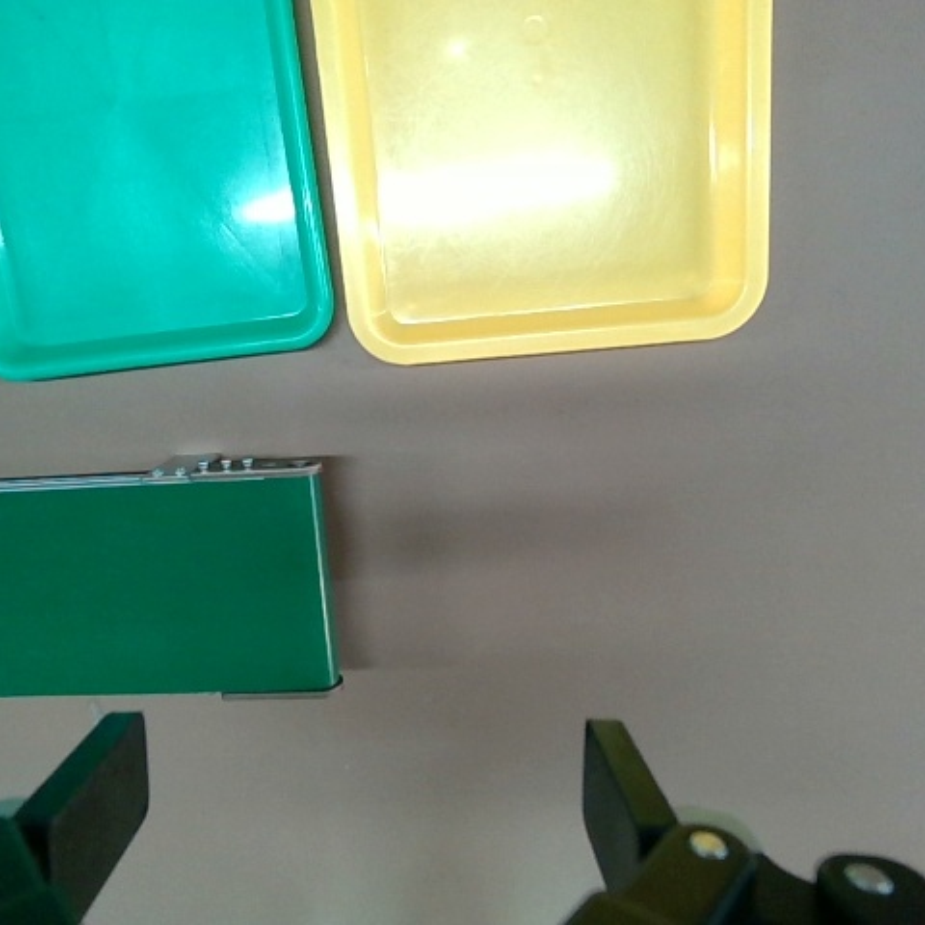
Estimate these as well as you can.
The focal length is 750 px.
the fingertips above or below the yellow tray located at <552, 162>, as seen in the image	below
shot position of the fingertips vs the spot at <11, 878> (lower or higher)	higher
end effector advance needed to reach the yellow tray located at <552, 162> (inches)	13.4
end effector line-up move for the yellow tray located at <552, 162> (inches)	3.8 to the right, 8.5 up
